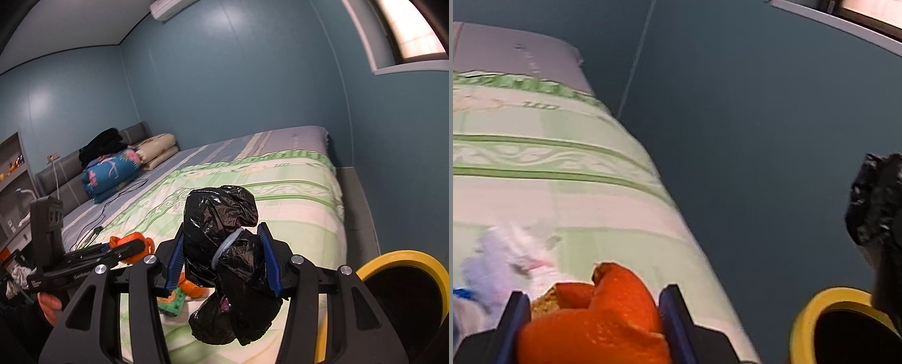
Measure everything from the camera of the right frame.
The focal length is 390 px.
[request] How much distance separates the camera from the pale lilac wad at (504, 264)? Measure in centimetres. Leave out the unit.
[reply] 30.1
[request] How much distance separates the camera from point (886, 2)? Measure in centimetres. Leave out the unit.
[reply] 82.6
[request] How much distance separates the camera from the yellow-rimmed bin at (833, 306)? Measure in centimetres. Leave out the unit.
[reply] 44.5
